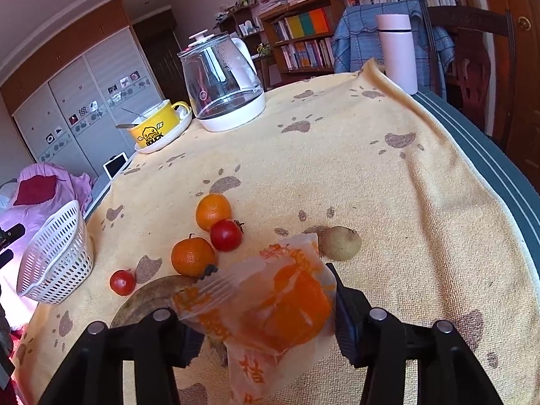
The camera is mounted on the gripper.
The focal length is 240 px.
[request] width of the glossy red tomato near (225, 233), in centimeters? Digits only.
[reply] 3.0
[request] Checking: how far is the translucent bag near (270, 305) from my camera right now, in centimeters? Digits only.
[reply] 8.1
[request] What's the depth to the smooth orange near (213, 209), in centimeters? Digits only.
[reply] 22.3
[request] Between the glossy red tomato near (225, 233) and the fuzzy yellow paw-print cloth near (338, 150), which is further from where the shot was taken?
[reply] fuzzy yellow paw-print cloth
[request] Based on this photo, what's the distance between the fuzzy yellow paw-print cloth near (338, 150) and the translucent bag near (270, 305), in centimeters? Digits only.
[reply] 23.7
